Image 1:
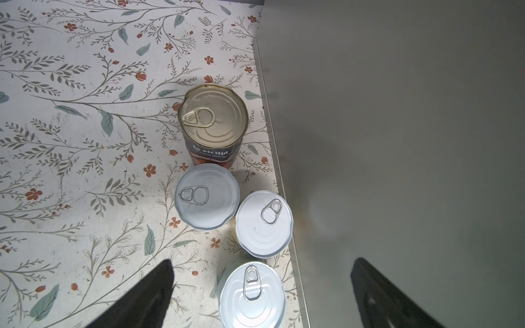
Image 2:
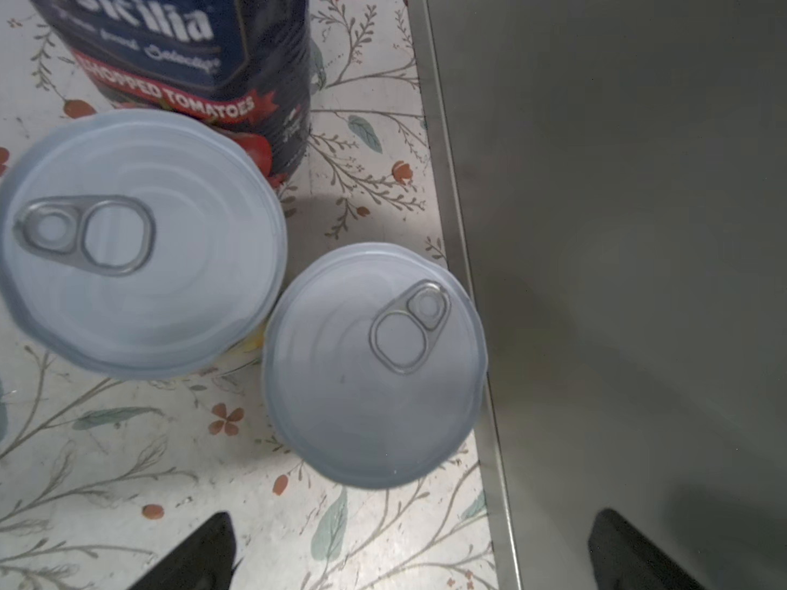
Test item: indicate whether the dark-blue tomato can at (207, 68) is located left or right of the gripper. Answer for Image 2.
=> left
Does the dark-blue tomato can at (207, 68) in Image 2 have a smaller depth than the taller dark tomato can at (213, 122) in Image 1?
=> yes
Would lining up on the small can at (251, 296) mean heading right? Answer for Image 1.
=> no
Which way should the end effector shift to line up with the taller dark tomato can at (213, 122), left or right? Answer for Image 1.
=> left
